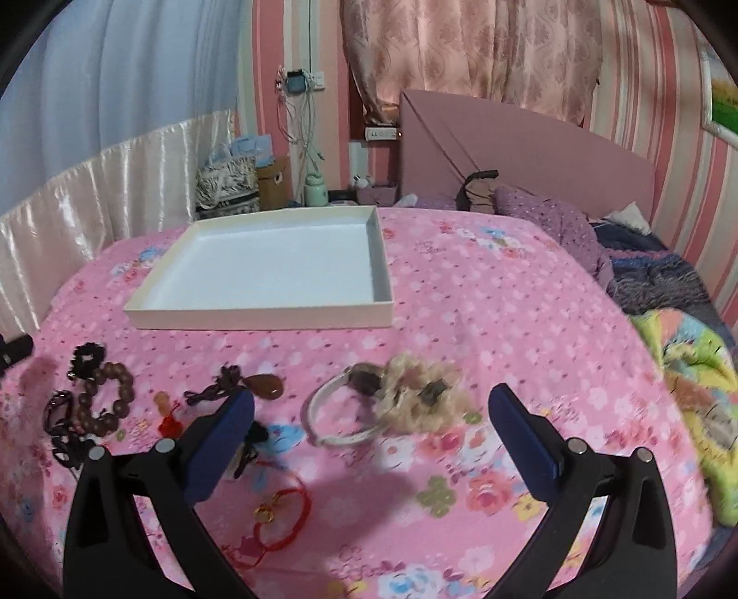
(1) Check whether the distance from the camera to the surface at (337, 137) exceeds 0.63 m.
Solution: Yes.
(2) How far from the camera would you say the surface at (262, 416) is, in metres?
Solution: 0.211 m.
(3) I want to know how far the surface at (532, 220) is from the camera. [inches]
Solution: 35.1 in.
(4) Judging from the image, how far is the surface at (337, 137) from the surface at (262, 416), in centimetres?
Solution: 129.4 cm.
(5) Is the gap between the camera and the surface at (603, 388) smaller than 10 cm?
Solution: No.
